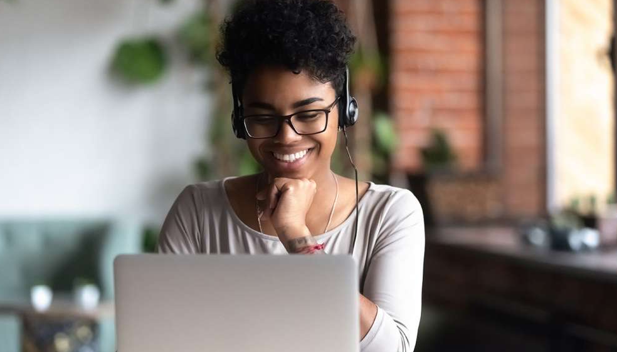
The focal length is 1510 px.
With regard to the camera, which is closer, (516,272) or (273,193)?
(273,193)

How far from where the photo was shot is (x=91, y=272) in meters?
8.01

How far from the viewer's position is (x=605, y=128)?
6.91 m

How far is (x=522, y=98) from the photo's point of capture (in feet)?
26.0

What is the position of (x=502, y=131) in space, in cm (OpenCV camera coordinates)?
(103, -24, 804)

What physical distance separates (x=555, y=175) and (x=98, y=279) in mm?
2416

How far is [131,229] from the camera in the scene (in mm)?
8019

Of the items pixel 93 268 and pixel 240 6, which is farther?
pixel 93 268

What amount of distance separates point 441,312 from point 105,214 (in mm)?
2846

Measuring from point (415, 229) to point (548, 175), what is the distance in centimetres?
558

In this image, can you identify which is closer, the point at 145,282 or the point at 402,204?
the point at 145,282

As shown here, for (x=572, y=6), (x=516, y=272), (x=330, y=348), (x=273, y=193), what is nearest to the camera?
(x=330, y=348)

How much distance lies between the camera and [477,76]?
8085mm

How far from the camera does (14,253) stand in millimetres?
8284

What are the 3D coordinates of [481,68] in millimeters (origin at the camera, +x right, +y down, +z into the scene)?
(924, -573, 8058)

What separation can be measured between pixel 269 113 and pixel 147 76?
257 inches

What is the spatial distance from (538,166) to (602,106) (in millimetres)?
1009

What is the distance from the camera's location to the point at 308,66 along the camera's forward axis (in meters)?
2.30

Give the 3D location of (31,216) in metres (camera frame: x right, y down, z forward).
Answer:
(-1.56, 0.23, 8.53)

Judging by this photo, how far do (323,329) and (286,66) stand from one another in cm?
64

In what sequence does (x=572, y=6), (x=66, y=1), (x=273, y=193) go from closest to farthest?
(x=273, y=193) → (x=572, y=6) → (x=66, y=1)

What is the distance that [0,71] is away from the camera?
28.0ft

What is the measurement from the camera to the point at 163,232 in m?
2.49
